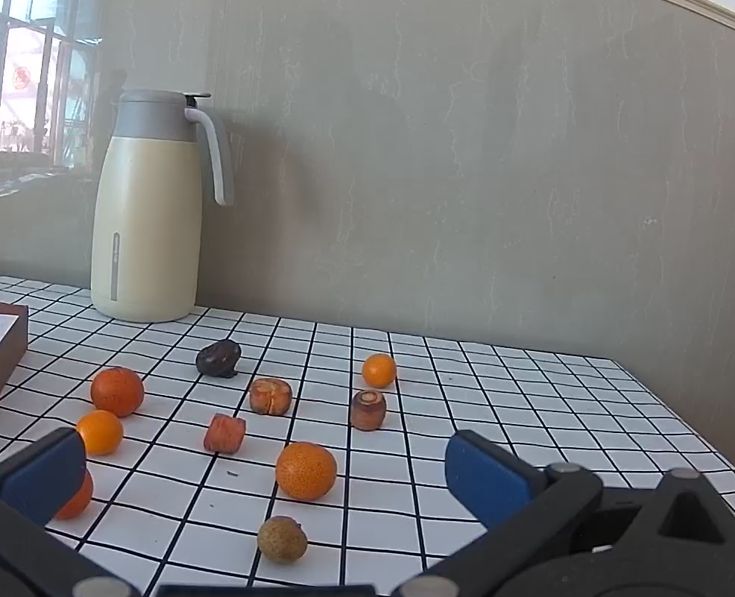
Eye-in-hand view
Pixel (32, 108) and pixel (437, 414): which is further from the camera?
=> pixel (32, 108)
Is pixel (336, 197) or is pixel (473, 532) the farther one from the camera?
=> pixel (336, 197)
How far is pixel (44, 247) from where the picture was taken? (in centimetres)
=> 72
How far is pixel (44, 247) from pixel (473, 532)? (in centimetres)
=> 71
